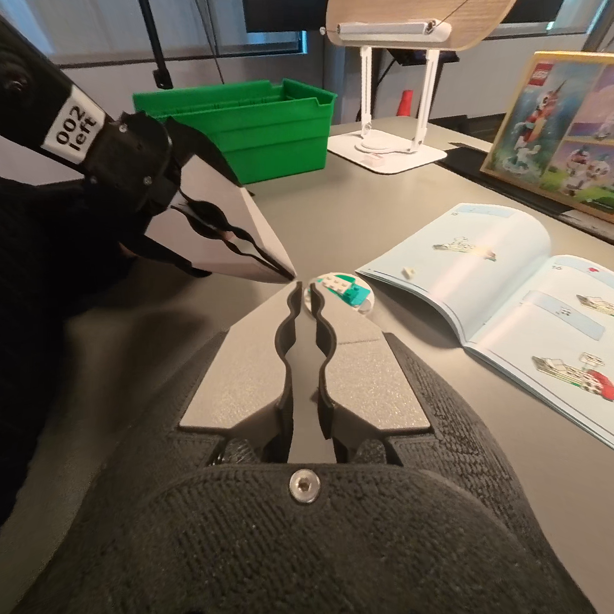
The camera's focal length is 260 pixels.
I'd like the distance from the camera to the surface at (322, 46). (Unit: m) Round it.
The distance from the camera to the surface at (322, 46) is 2.25 metres.
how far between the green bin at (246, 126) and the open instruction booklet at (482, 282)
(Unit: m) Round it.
The segment joining the green bin at (246, 126) and the open instruction booklet at (482, 282) has a length of 0.35 metres.
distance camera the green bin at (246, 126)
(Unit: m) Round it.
The photo places the green bin at (246, 126) at a depth of 0.36 metres.
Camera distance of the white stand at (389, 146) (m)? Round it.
The z-distance from the camera to the white stand at (389, 146) is 0.50 metres.
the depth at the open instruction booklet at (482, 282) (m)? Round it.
The distance between the lens and the open instruction booklet at (482, 282) is 0.22 metres.
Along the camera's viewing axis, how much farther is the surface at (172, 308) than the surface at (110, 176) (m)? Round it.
The front-to-back separation from the surface at (110, 176) back to the surface at (172, 308) is 0.07 metres.
